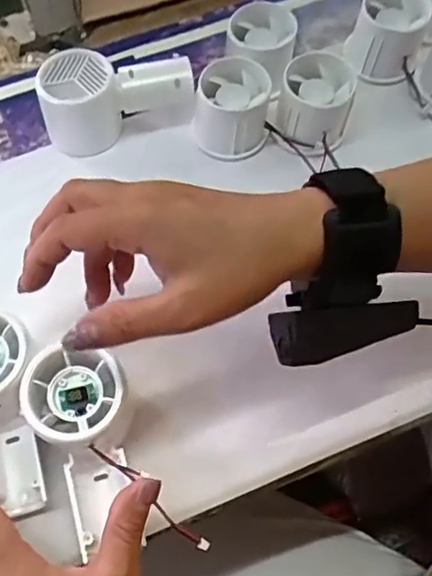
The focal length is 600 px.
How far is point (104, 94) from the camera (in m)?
0.42
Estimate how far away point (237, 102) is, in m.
0.42
